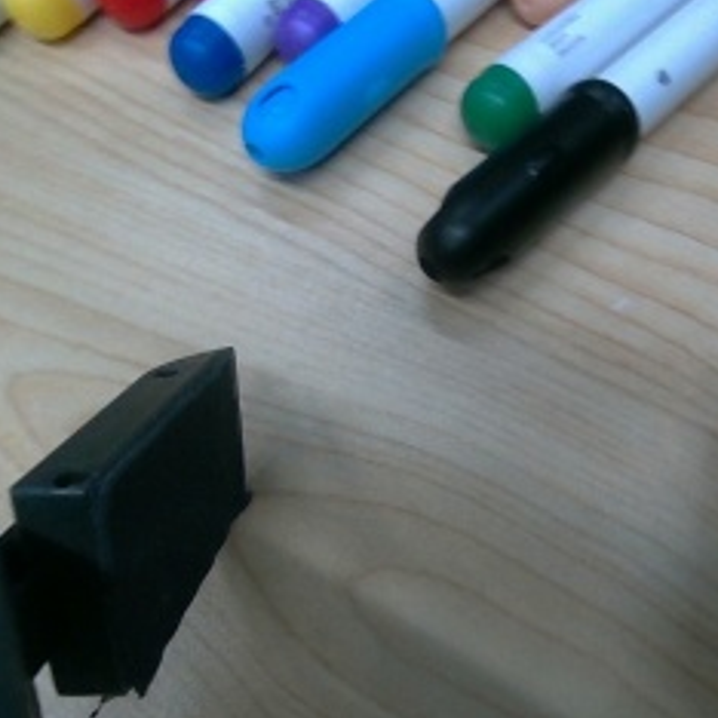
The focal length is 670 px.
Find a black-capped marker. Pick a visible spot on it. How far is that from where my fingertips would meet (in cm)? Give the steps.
Where the fingertips would meet: at (490, 400), depth ~ 11.2 cm
Black-capped marker: at (526, 185), depth ~ 10.9 cm
Forward = object depth - fingertip depth = 10.9 - 11.2 = -0.3 cm
Right of the fingertips ~ 0.6 cm
Down from the fingertips ~ -3.5 cm
Distance = sqrt(forward**2 + right**2 + down**2) = sqrt((-0.3)**2 + 0.6**2 + (-3.5)**2) = 3.6 cm
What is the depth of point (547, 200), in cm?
11.1
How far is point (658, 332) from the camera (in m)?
0.114
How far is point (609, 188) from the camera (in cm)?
12.9
